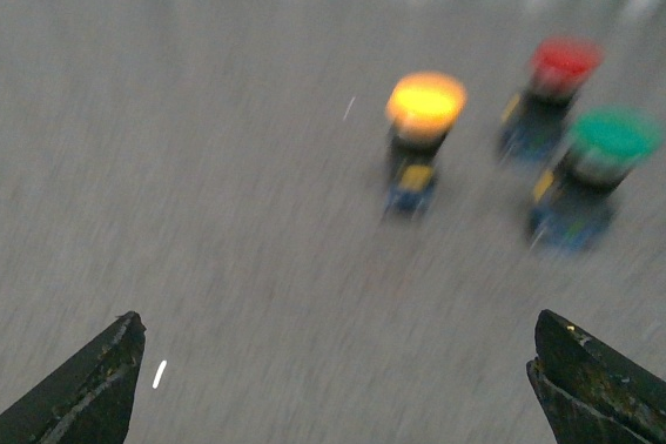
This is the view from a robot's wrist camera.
Measured along the approach axis, the fingertips are short of the green button at 596,172 by 12.4cm.
From the fingertips, the distance to the yellow button at 423,138 comes to 17.6cm.
Lining my fingers up with the green button at 596,172 takes a sideways move of 13.6cm to the right.
In this image, the red button at 555,92 sits on the gripper's right.
